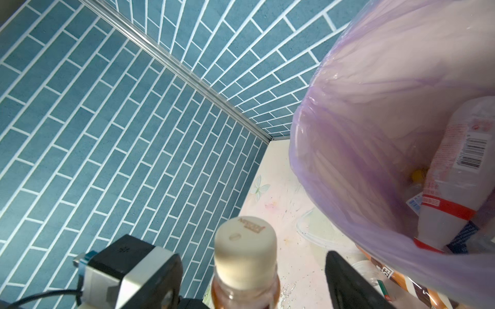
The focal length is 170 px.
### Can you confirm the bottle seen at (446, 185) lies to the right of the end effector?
Yes

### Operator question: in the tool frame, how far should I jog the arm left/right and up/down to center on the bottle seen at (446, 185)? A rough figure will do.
Right 0.25 metres, down 0.04 metres.

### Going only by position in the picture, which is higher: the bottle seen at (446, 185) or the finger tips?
The bottle seen at (446, 185).

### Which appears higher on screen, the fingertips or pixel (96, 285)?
The fingertips.

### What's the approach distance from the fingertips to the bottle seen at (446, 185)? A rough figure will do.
Approximately 0.12 metres.

